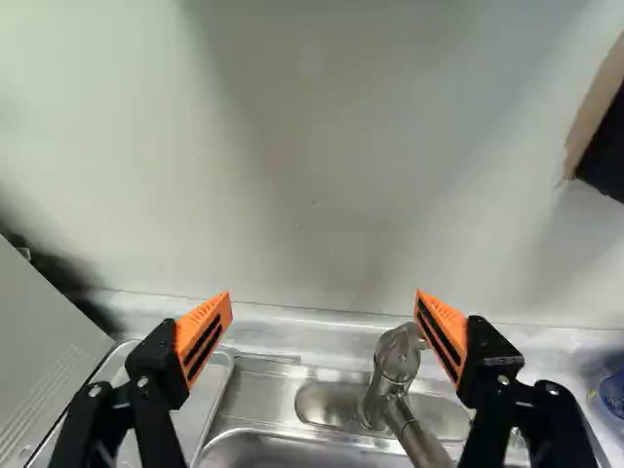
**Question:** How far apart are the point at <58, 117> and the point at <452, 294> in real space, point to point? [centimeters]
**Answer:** It's about 52.2 centimeters.

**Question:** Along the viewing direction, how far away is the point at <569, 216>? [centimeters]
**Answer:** Estimated at 24.1 centimeters.

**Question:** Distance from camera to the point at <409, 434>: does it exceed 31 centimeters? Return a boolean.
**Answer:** false

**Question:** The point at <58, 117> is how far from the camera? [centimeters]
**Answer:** That's 23.7 centimeters.

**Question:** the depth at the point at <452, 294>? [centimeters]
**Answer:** About 33.5 centimeters from the camera.

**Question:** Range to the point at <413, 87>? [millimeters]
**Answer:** The depth is 187 millimeters.

